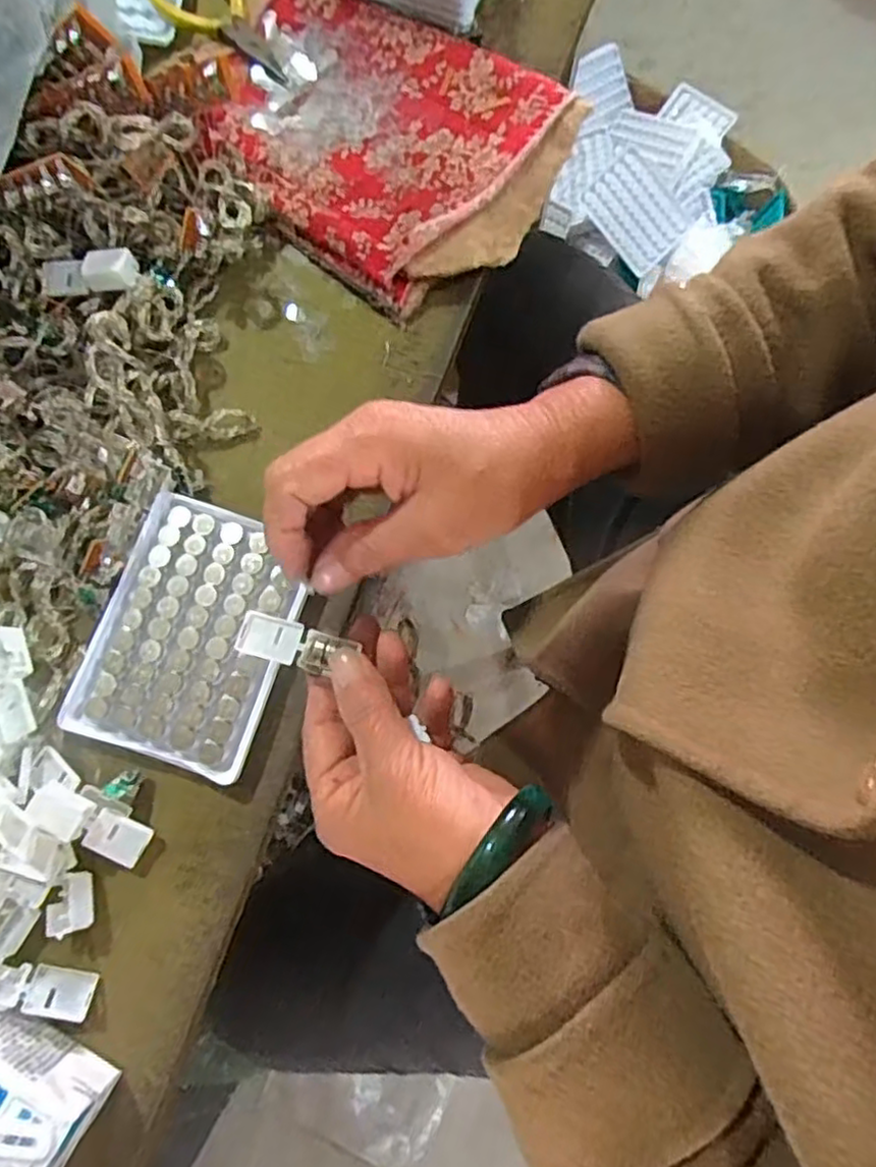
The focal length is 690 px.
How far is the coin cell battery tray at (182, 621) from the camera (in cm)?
34.8
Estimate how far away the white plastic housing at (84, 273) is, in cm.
36.8
